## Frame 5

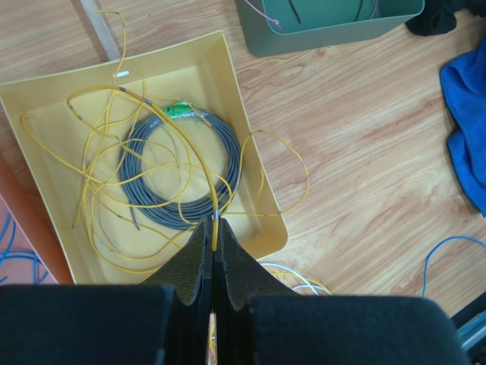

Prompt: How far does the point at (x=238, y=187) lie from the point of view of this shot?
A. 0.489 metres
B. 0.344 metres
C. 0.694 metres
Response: B

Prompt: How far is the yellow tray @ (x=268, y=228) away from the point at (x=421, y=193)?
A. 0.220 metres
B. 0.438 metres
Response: A

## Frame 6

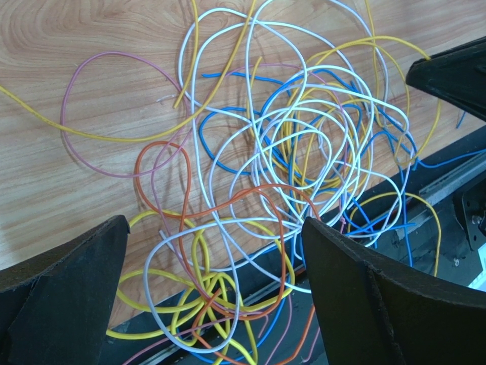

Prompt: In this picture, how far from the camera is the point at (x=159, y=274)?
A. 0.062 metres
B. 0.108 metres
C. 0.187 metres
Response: C

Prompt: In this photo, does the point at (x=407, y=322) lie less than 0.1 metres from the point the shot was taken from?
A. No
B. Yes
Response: B

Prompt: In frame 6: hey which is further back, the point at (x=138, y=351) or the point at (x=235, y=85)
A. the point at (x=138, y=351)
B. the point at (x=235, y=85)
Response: B

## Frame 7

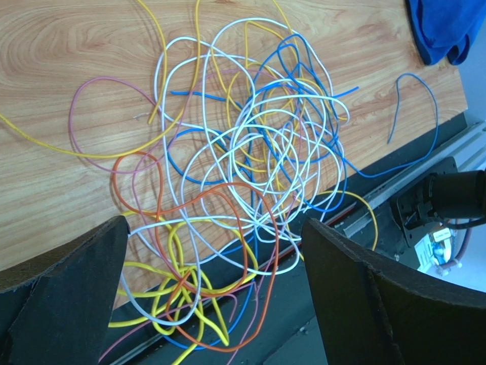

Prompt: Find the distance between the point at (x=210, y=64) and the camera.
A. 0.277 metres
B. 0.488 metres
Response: A

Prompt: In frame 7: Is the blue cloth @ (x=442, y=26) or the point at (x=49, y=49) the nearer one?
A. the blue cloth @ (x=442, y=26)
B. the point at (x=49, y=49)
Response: B

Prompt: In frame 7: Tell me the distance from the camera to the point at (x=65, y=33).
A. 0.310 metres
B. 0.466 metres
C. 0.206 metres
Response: C

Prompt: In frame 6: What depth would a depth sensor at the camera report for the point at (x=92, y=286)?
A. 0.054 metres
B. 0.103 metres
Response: B

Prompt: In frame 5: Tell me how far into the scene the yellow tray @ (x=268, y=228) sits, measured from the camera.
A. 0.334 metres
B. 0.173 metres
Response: A

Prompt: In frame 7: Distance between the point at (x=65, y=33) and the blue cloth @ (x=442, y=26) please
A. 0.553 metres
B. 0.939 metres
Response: A

